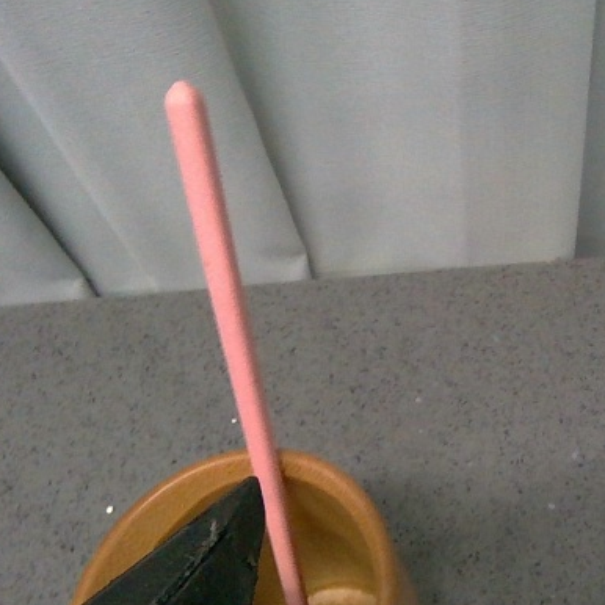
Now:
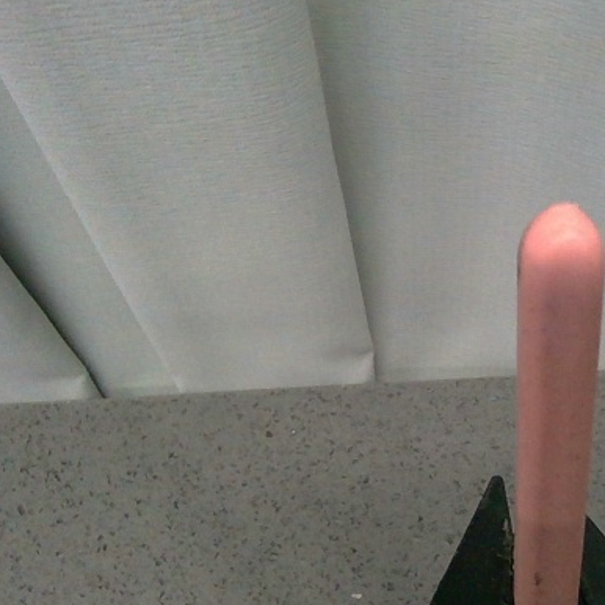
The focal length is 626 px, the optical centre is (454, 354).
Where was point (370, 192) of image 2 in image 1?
[277, 113]
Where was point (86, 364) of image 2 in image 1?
[82, 269]
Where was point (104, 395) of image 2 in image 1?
[98, 295]
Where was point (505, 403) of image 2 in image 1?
[411, 291]
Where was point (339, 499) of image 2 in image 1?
[270, 362]
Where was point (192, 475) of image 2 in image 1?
[160, 349]
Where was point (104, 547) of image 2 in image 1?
[92, 399]
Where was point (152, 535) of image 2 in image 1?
[128, 390]
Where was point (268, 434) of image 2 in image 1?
hidden
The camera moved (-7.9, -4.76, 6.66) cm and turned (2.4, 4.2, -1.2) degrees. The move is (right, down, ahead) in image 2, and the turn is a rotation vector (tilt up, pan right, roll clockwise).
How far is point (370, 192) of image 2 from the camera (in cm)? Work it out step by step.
In image 1: (277, 113)
Lens distortion: small
Without the rotation = (277, 113) rotated by (-2.4, -4.2, 1.2) degrees = (234, 133)
Parallax in x = 234 − 370 = -136 px
Pixels from centre = 234 − 454 = -220 px
Depth = (focal length × move right − pixels from centre × move ahead) ÷ parallax = (626 × (-7.9) − (-220) × 6.66) ÷ (-136) = (-4945.4 − (-1465.2)) ÷ (-136) = -3480.2 ÷ (-136) = 25.6 cm
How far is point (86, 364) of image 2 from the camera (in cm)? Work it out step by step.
In image 1: (82, 269)
Lens distortion: small
Without the rotation = (82, 269) rotated by (-2.4, -4.2, 1.2) degrees = (21, 284)
Parallax in y = 284 − 364 = -80 px
Pixels from centre = 284 − 354 = -70 px
Depth = (focal length × move down − pixels from centre × move ahead) ÷ parallax = (626 × (-4.76) − (-70) × 6.66) ÷ (-80) = (-2979.76 − (-466.2)) ÷ (-80) = -2513.56 ÷ (-80) = 31.4 cm
